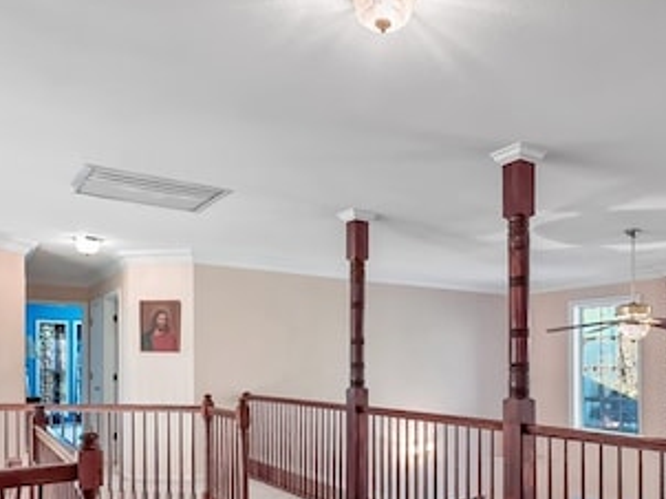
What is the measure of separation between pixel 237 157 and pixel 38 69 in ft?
4.08

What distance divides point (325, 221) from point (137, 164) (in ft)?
5.90

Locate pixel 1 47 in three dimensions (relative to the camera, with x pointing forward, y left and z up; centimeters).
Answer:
(263, 121, 71)

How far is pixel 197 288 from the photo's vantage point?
7.04 meters

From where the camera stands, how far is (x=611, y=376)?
26.6 feet

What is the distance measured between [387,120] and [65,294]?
7.34 metres

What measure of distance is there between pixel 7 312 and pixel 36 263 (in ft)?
5.47

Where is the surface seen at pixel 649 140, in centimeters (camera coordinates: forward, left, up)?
(329, -170, 57)

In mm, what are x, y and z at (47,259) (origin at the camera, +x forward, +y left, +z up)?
(7787, 3264, -191)

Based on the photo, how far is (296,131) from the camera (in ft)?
11.1

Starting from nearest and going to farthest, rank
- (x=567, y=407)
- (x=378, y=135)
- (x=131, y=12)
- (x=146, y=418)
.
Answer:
1. (x=131, y=12)
2. (x=378, y=135)
3. (x=146, y=418)
4. (x=567, y=407)

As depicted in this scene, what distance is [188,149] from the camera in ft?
12.3

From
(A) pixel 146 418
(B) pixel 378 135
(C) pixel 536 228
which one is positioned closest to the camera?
(B) pixel 378 135

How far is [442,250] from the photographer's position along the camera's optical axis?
264 inches

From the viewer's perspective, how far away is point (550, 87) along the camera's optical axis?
273 centimetres

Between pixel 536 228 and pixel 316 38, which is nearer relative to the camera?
pixel 316 38

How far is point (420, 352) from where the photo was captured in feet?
29.1

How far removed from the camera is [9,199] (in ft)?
16.4

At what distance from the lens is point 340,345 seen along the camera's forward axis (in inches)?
310

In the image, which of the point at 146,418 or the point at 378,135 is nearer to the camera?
the point at 378,135

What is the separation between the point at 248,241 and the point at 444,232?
2.02 m

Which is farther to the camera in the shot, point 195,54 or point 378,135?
point 378,135

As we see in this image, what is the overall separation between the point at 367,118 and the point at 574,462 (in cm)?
652
